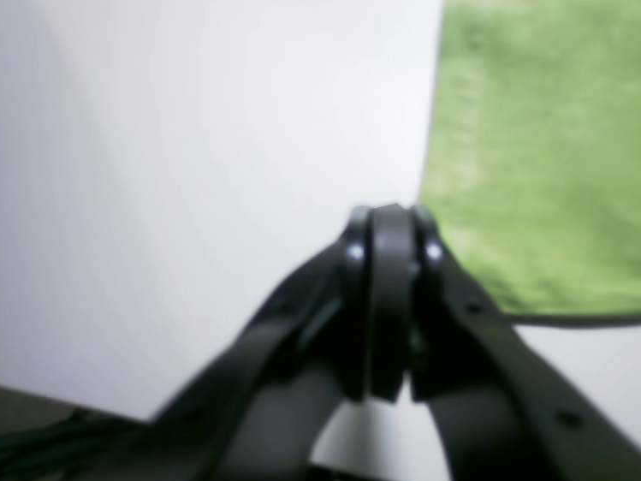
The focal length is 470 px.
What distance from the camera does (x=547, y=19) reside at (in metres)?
0.17

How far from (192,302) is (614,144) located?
16.5 centimetres

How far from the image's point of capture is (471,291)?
0.09m

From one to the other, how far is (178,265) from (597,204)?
0.16 meters

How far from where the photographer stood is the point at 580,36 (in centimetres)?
16.6

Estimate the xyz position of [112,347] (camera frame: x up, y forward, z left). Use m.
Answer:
(-0.042, 0.191, 0.080)

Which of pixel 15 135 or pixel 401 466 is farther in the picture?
pixel 15 135

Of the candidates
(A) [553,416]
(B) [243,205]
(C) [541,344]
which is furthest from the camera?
(B) [243,205]

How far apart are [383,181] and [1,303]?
169 mm

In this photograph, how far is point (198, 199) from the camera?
0.651 feet

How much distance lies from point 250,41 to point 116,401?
0.514 ft

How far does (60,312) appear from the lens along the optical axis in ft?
0.67

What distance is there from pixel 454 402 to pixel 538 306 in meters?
0.08

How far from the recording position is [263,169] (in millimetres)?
193

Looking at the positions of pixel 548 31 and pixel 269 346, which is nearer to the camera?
pixel 269 346

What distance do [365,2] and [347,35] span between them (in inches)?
0.65

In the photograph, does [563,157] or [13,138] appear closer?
[563,157]

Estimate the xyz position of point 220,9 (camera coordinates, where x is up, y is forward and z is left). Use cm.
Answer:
(10.3, 22.3, 4.3)

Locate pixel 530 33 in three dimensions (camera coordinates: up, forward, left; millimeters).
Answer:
(78, 172, -80)

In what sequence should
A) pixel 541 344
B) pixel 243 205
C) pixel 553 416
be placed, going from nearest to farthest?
pixel 553 416, pixel 541 344, pixel 243 205

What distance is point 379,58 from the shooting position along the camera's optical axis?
0.625 feet

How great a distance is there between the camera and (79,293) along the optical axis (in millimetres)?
203

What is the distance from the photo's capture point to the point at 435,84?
0.585ft
